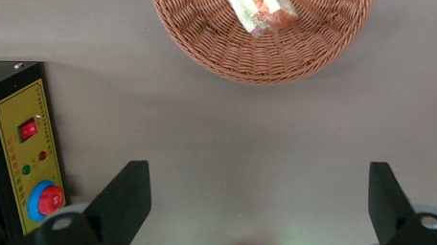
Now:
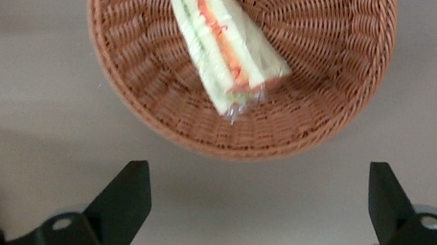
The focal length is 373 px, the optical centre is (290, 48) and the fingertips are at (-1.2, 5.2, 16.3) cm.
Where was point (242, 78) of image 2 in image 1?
[264, 6]
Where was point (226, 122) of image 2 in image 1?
[247, 57]
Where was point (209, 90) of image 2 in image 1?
[240, 16]
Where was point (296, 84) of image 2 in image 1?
[302, 27]
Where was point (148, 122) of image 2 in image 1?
[188, 53]
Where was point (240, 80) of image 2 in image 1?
[262, 8]
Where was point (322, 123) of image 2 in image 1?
[321, 55]
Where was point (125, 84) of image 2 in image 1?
[172, 22]
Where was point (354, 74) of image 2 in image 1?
[345, 16]
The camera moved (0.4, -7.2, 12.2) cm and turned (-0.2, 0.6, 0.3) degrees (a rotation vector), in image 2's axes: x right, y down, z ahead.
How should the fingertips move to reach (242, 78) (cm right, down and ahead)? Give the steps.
In image 1: (264, 6)
Lens distortion: small
With the camera's turn undone = (264, 6) rotated by (0.2, -0.6, -0.3) degrees = (260, 5)
Shift in y = 5 - 78 = -73 px
Pixels from centre = 5 - 48 = -43 px
Depth = (focal length × move down - pixels from centre × move ahead) / shift = (373 × (-7.2) - (-43) × 12.2) / (-73) = (-2685.6 - (-524.6)) / (-73) = -2161 / (-73) = 29.6 cm
Right of the camera = (x - centre x) × depth / focal length = (242 - 290) × 29.6 / 373 = -3.8 cm
Down from the camera = (y - centre y) × depth / focal length = (78 - 48) × 29.6 / 373 = 2.4 cm
From the fingertips = (right, down, depth) - fingertips = (-3.8, 2.4, 29.6) - (-1.2, 5.2, 16.3) = (-2.6, -2.8, 13.3) cm
Would closing now pinch that exact spot? no
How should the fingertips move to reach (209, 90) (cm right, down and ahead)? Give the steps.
In image 1: (240, 16)
Lens distortion: small
With the camera's turn undone = (240, 16) rotated by (0.2, -0.6, -0.3) degrees = (236, 15)
Shift in y = 15 - 90 = -75 px
Pixels from centre = 15 - 48 = -33 px
Depth = (focal length × move down - pixels from centre × move ahead) / shift = (373 × (-7.2) - (-33) × 12.2) / (-75) = (-2685.6 - (-402.6)) / (-75) = -2283 / (-75) = 30.4 cm
Right of the camera = (x - centre x) × depth / focal length = (209 - 290) × 30.4 / 373 = -6.6 cm
Down from the camera = (y - centre y) × depth / focal length = (90 - 48) × 30.4 / 373 = 3.4 cm
From the fingertips = (right, down, depth) - fingertips = (-6.6, 3.4, 30.4) - (-1.2, 5.2, 16.3) = (-5.4, -1.8, 14.1) cm
Would closing now pinch that exact spot? no
